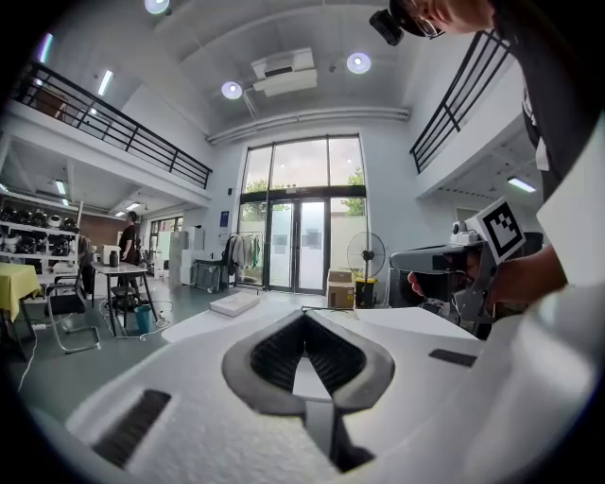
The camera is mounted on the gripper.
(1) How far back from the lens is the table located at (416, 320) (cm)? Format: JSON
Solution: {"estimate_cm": 55}
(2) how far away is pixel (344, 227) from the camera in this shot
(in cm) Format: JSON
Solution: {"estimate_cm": 350}
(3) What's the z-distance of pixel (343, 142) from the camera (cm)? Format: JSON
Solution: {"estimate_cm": 369}
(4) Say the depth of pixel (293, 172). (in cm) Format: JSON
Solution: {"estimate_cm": 393}
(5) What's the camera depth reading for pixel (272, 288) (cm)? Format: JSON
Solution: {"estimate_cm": 375}
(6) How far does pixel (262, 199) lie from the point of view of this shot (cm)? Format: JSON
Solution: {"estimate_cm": 398}
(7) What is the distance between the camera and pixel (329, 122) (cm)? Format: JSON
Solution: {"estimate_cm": 351}
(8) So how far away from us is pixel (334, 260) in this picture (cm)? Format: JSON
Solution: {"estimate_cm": 348}
